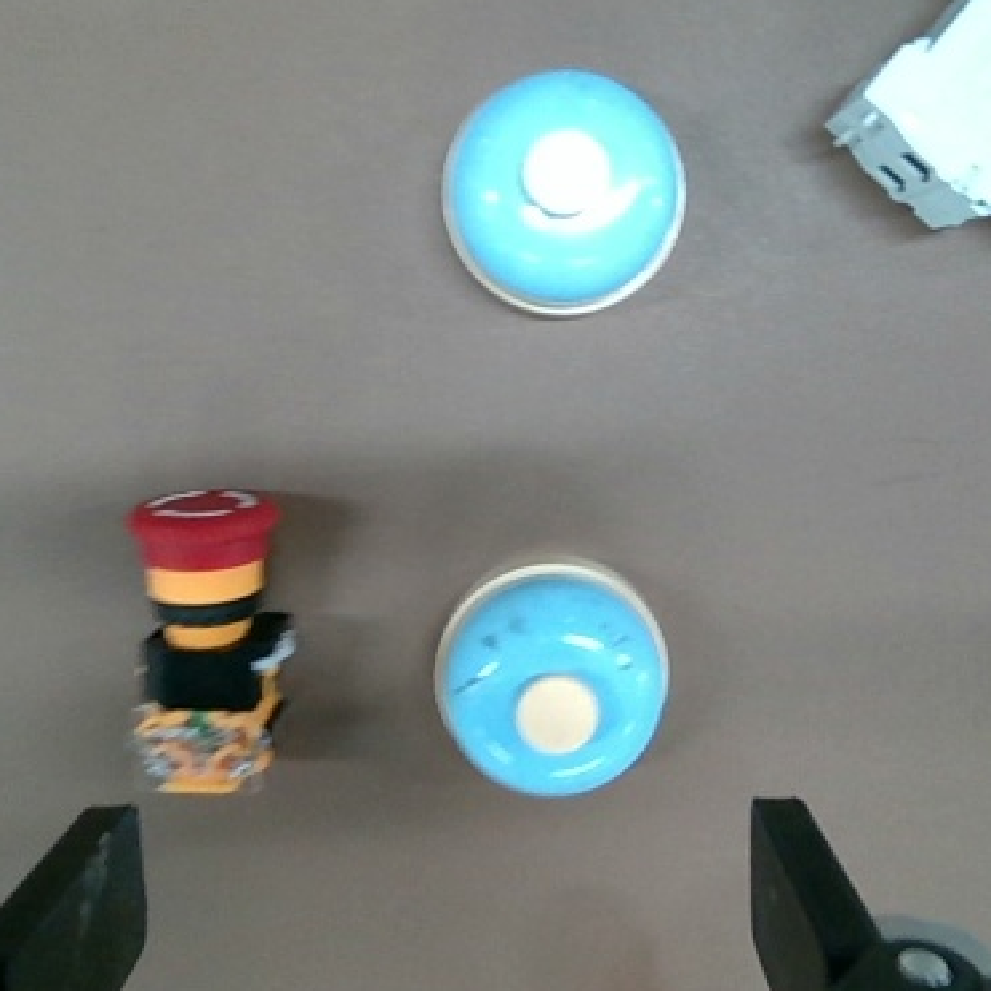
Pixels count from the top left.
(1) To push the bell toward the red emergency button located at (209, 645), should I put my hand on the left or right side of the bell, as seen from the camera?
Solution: Right.
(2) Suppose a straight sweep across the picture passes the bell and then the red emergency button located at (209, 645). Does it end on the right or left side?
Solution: Left.
